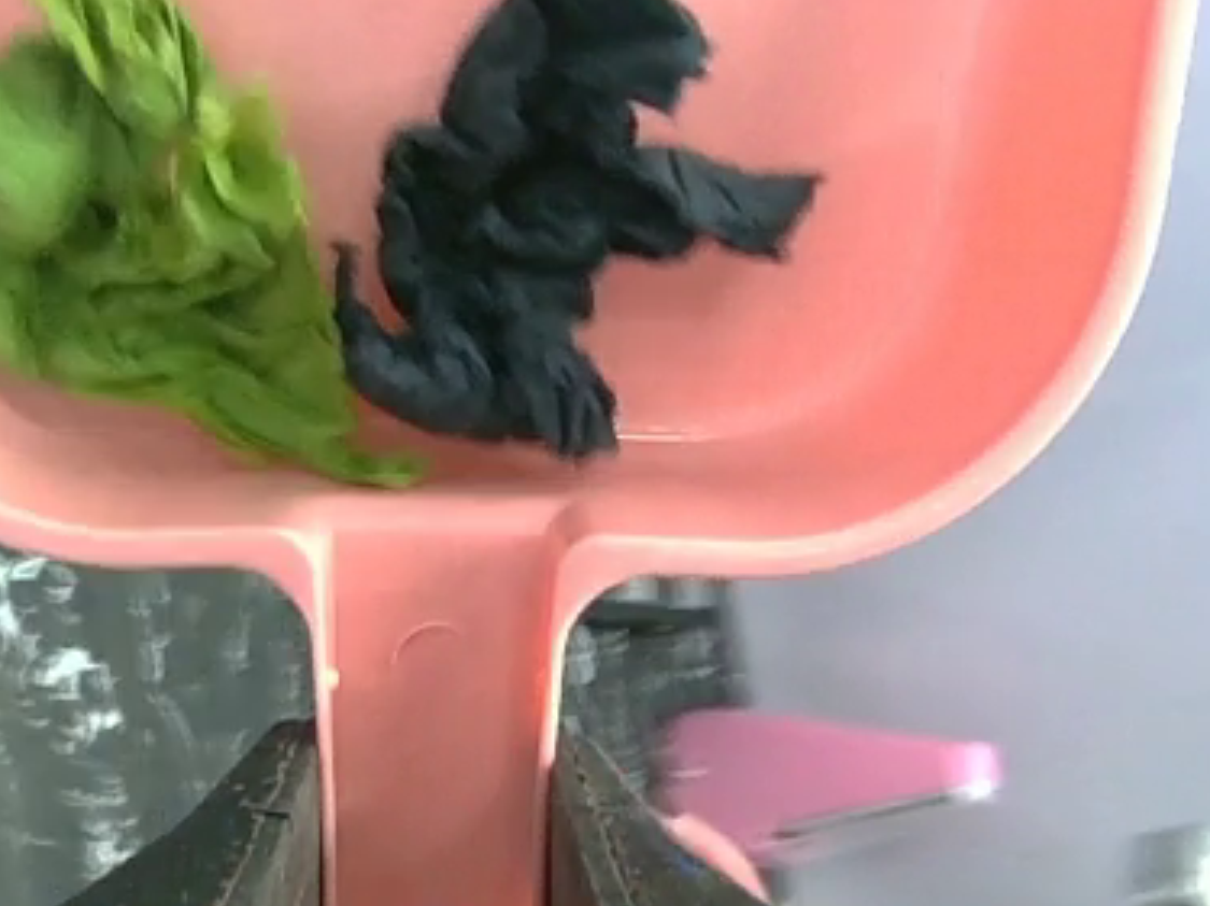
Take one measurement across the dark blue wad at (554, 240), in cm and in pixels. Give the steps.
Physical size: about 5.2 cm
Opposite edges: (414, 426), (708, 38)
Size in pixels = sqrt((708 - 414)^2 + (426 - 38)^2) = 487 px
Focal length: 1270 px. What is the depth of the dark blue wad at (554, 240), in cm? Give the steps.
Depth = focal length * physical size / size in pixels = 1270 * 5.2 / 487 = 13.6 cm
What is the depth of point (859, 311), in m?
0.149
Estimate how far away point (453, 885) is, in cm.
13.6
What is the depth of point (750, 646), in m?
0.988
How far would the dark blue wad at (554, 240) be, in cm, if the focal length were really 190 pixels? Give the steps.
Depth = focal length * physical size / size in pixels = 190 * 5.2 / 487 = 2.0 cm
